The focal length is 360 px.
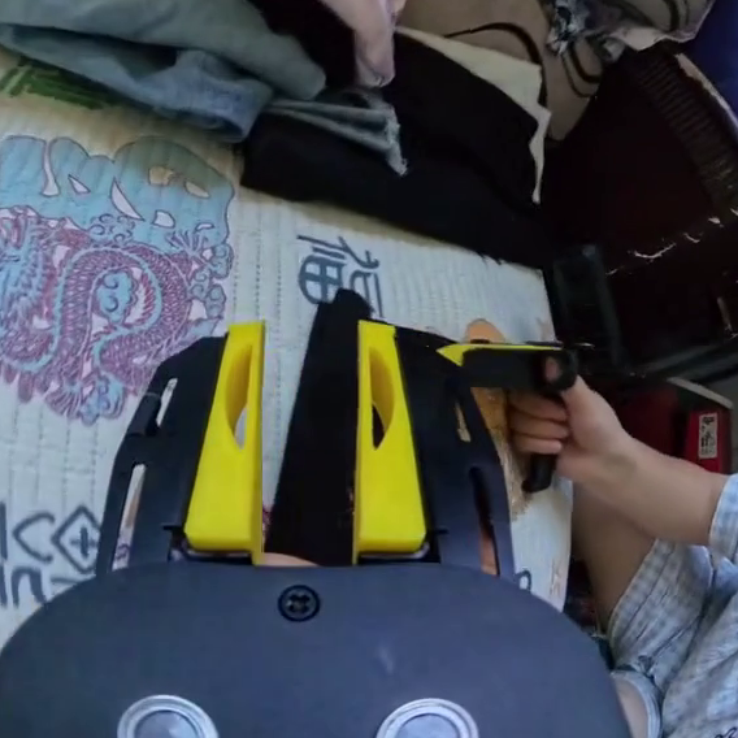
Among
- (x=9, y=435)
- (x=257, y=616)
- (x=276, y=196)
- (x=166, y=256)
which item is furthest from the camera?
(x=276, y=196)

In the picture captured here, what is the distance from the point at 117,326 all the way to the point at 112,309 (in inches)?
0.40

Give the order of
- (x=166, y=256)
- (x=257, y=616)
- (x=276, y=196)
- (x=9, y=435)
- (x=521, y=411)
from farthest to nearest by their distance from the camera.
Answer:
1. (x=521, y=411)
2. (x=276, y=196)
3. (x=166, y=256)
4. (x=9, y=435)
5. (x=257, y=616)

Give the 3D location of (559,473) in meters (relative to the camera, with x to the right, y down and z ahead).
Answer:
(0.172, 0.096, 0.304)

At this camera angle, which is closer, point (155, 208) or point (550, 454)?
point (155, 208)

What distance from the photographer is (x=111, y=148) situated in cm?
17.2

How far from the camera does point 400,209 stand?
304mm

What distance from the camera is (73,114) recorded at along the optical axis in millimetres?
157

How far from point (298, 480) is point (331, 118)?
0.270 meters

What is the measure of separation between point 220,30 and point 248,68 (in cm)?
3.7

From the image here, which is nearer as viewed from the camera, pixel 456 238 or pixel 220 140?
pixel 220 140

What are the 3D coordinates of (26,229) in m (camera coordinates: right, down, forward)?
(-0.190, -0.072, 0.134)

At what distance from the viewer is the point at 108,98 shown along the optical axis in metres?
0.175

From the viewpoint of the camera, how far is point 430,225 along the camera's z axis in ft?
1.067

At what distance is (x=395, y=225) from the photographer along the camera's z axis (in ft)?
1.006

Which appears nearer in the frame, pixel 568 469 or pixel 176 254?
pixel 176 254

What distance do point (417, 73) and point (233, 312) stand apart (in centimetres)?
36.9

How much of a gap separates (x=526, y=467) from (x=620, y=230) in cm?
50.3

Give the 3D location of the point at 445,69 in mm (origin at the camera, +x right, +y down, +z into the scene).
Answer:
(113, -370, 360)

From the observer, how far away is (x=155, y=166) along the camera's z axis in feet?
0.622

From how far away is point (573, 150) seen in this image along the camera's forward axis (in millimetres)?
614

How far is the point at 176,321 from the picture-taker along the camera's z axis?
17.9 centimetres

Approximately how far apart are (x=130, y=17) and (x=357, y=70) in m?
0.195
